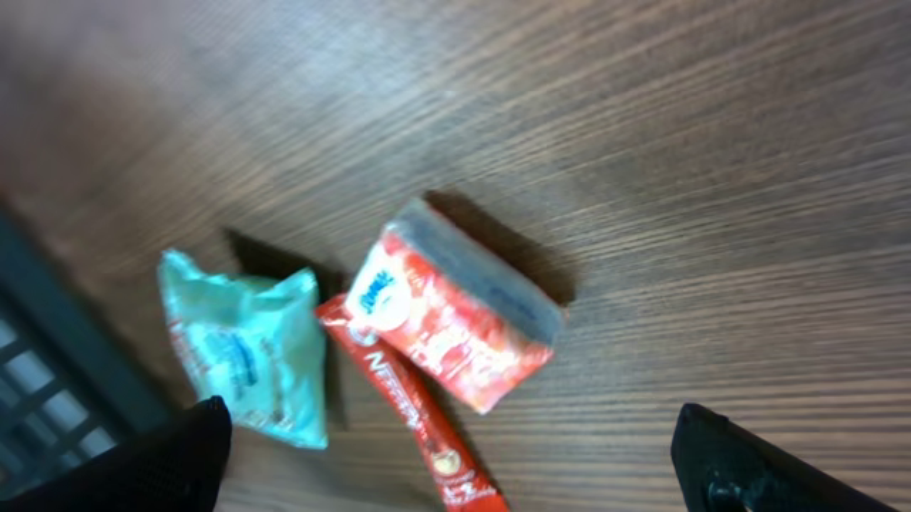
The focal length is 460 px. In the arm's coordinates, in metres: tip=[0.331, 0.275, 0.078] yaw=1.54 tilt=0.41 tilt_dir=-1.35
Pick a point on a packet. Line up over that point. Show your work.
Packet: at (248, 342)
Where the gripper would land: (550, 235)
Gap right in the image: about -0.127 m
Gap up in the image: about -0.067 m
Image right, in the arm's axes = (cos(yaw), sin(yaw)) = (cos(1.54), sin(1.54)) = (0.031, 1.000)
Image up, in the arm's axes = (-sin(yaw), cos(yaw)) = (-1.000, 0.031)
Move = gap right * image right + gap up * image up = -0.127 * (0.031, 1.000) + (-0.067) * (-1.000, 0.031) = (0.063, -0.129) m
Target = tip + move = (0.331, 0.275) + (0.063, -0.129) = (0.394, 0.146) m
Length of the move = sqrt(0.063^2 + (-0.129)^2) = 0.144 m
Lined up before moving (within 0.02 m)? 0.144 >= 0.02, so no
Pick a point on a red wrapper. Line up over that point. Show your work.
Red wrapper: at (377, 361)
Where the gripper would land: (550, 235)
Gap right in the image: about -0.071 m
Gap up in the image: about -0.076 m
Image right, in the arm's axes = (cos(yaw), sin(yaw)) = (cos(1.54), sin(1.54)) = (0.031, 1.000)
Image up, in the arm's axes = (-sin(yaw), cos(yaw)) = (-1.000, 0.031)
Move = gap right * image right + gap up * image up = -0.071 * (0.031, 1.000) + (-0.076) * (-1.000, 0.031) = (0.074, -0.073) m
Target = tip + move = (0.331, 0.275) + (0.074, -0.073) = (0.405, 0.202) m
Length of the move = sqrt(0.074^2 + (-0.073)^2) = 0.104 m
Lined up before moving (within 0.02 m)? 0.104 >= 0.02, so no
